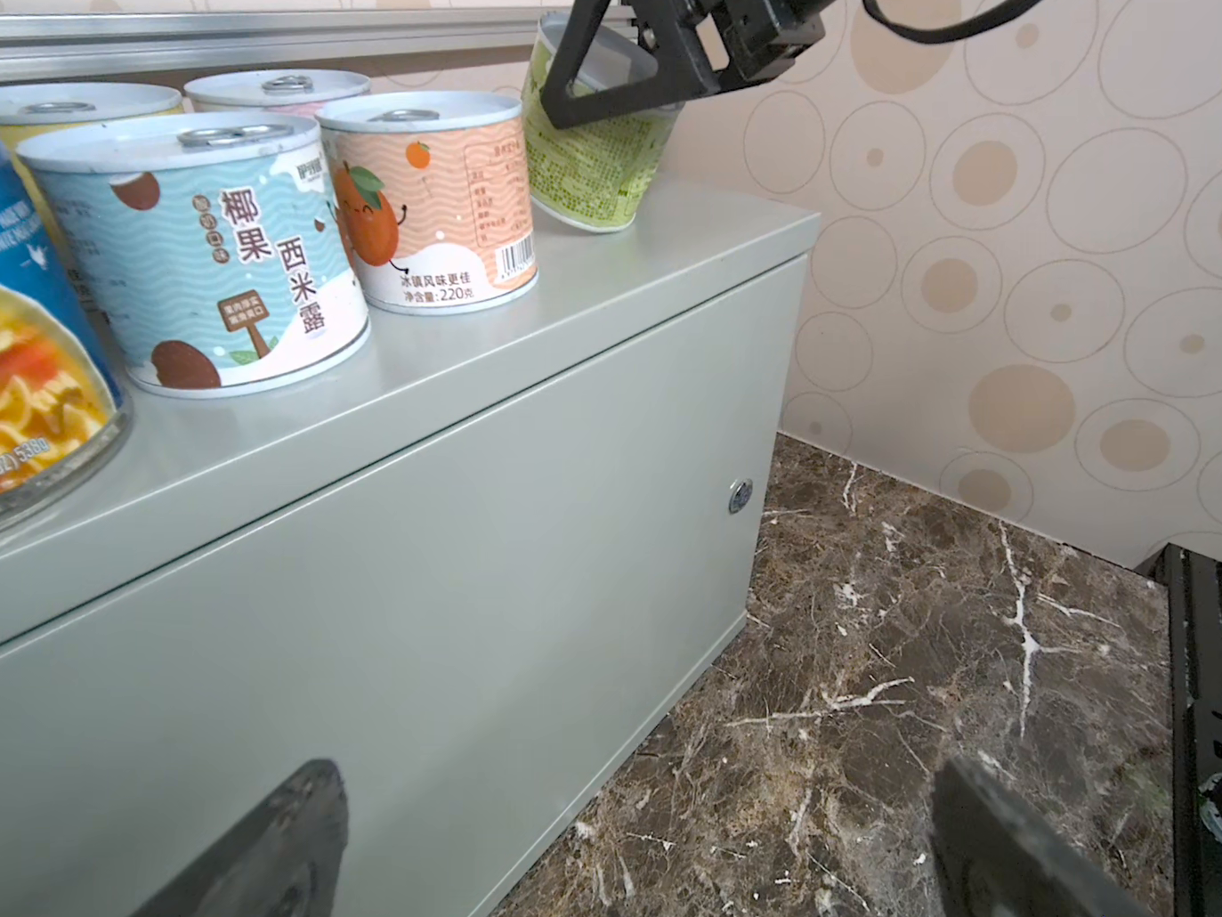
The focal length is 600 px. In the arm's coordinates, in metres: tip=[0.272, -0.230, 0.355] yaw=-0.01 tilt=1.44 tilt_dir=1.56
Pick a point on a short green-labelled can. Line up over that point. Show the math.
Short green-labelled can: pixel (597, 167)
Going straight down, the gripper lands: below the image
Error right in the image ~ -0.017 m
Error up in the image ~ 0.248 m
Image right, in the arm's axes = (cos(yaw), sin(yaw)) = (cos(-0.01), sin(-0.01)) = (1.000, -0.010)
Image up, in the arm's axes = (-sin(yaw), cos(yaw)) = (0.010, 1.000)
Move = error right * image right + error up * image up = -0.017 * (1.000, -0.010) + 0.248 * (0.010, 1.000) = (-0.015, 0.248) m
New position = tip + move = (0.272, -0.230) + (-0.015, 0.248) = (0.257, 0.018) m
Distance to move = sqrt((-0.015)**2 + 0.248**2) = 0.248 m
Lined up to begin with (within 0.02 m)? 0.248 >= 0.02, so no
